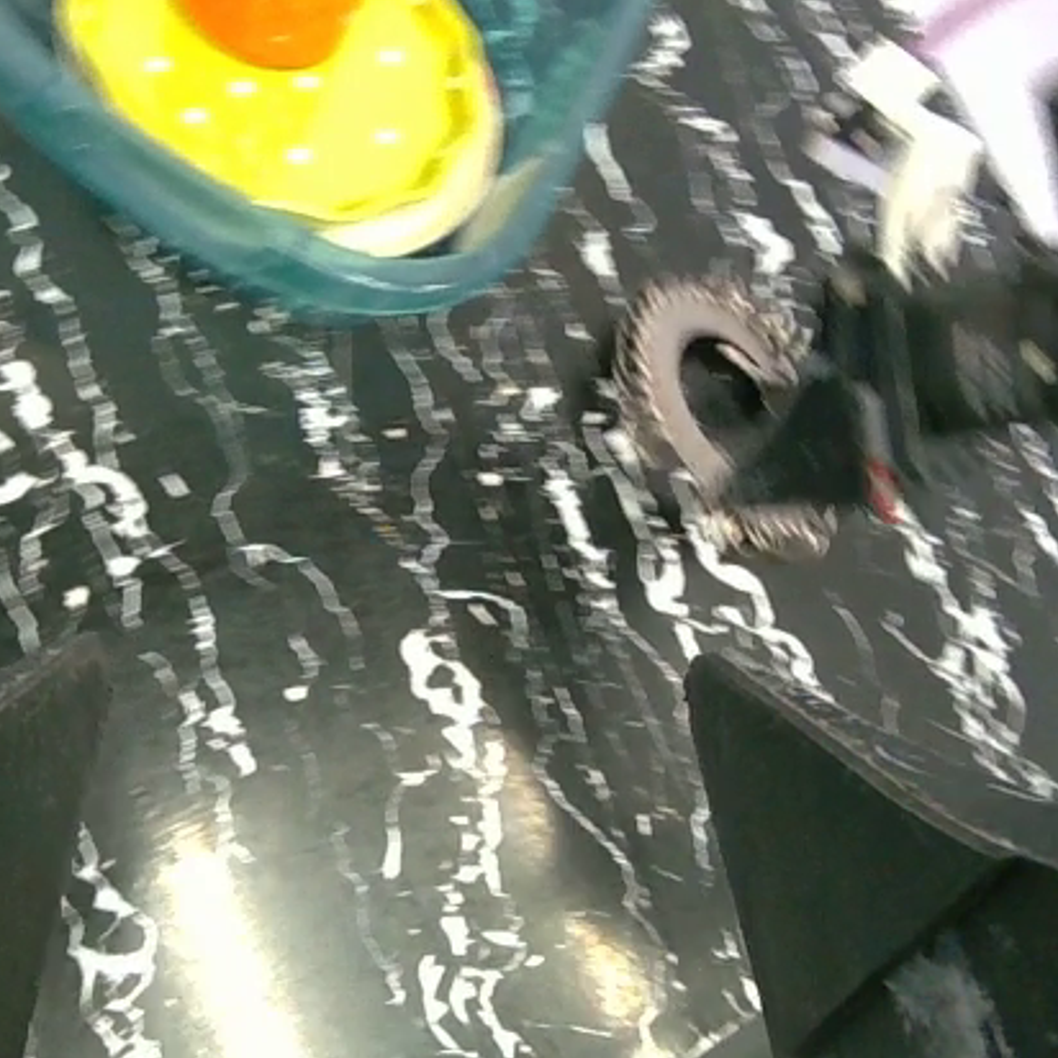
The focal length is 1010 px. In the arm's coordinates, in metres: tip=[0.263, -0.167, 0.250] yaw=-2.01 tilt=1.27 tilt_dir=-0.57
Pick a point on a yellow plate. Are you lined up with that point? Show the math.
Yellow plate: pixel (350, 139)
Going straight down, the gripper lands at: (151, 813)
Error right in the picture ≈ 0.055 m
Error up in the picture ≈ 0.301 m
Picture right, in the arm's axes = (cos(yaw), sin(yaw)) = (cos(-2.01), sin(-2.01)) = (-0.425, -0.905)
Picture up, in the arm's axes = (-sin(yaw), cos(yaw)) = (0.905, -0.425)
Move = error right × picture right + error up × picture up = 0.055 × (-0.425, -0.905) + 0.301 × (0.905, -0.425) = (0.249, -0.178) m
New position = tip + move = (0.263, -0.167) + (0.249, -0.178) = (0.512, -0.345) m
Distance to move = √(0.249² + (-0.178)²) = 0.306 m
Lined up (within 0.02 m)? 0.306 ≥ 0.02, so no
